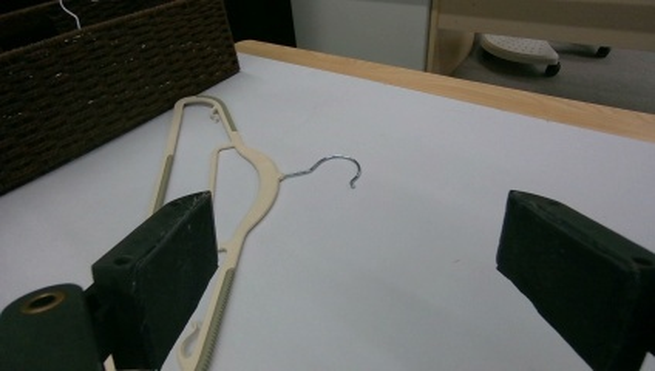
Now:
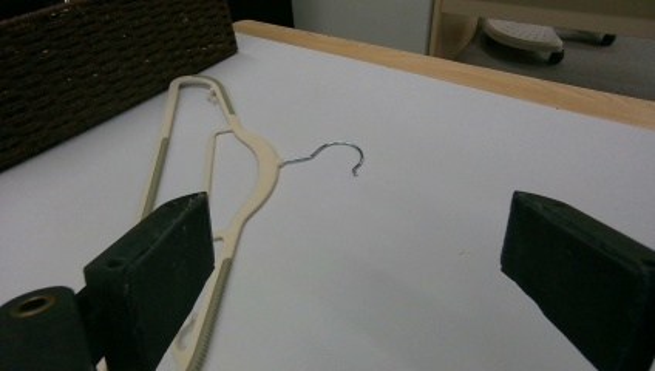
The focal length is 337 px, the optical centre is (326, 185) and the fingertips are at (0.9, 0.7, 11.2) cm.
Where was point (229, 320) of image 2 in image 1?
[232, 329]
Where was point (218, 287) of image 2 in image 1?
[221, 296]
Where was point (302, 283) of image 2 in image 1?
[302, 292]
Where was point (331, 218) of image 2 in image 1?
[330, 229]
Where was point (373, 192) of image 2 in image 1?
[370, 203]
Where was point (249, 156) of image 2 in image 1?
[251, 171]
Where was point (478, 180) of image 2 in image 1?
[472, 190]
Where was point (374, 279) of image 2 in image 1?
[373, 287]
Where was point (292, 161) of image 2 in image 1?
[292, 175]
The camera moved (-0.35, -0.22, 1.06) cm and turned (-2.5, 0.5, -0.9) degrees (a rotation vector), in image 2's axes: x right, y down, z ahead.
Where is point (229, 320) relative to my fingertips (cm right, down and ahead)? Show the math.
Match in image 1: (232, 329)
Lens distortion: small
With the camera's turn undone = (232, 329) rotated by (2.5, -0.5, 0.9) degrees = (228, 311)
Shift in y = 311 − 320 = -9 px, too small to triangulate
Depth ≈ 21.8 cm
Right of the camera = (x − centre x) × depth ÷ focal length = (229 − 326) × 21.8 ÷ 337 = -6.3 cm
Down from the camera = (y − centre y) × depth ÷ focal length = (320 − 185) × 21.8 ÷ 337 = 8.7 cm
Offset = (right, down, depth) − fingertips = (-6.3, 8.7, 21.8) − (0.9, 0.7, 11.2) = (-7.2, 8.0, 10.6) cm
Between the fingers? no
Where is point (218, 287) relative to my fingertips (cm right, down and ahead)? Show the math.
Match in image 1: (221, 296)
Lens distortion: small
With the camera's turn undone = (221, 296) rotated by (2.5, -0.5, 0.9) degrees = (218, 279)
Shift in y = 279 − 287 = -8 px, too small to triangulate
Depth ≈ 23.2 cm
Right of the camera = (x − centre x) × depth ÷ focal length = (218 − 326) × 23.2 ÷ 337 = -7.4 cm
Down from the camera = (y − centre y) × depth ÷ focal length = (287 − 185) × 23.2 ÷ 337 = 7.0 cm
Offset = (right, down, depth) − fingertips = (-7.4, 7.0, 23.2) − (0.9, 0.7, 11.2) = (-8.3, 6.3, 12.0) cm
Between the fingers? no
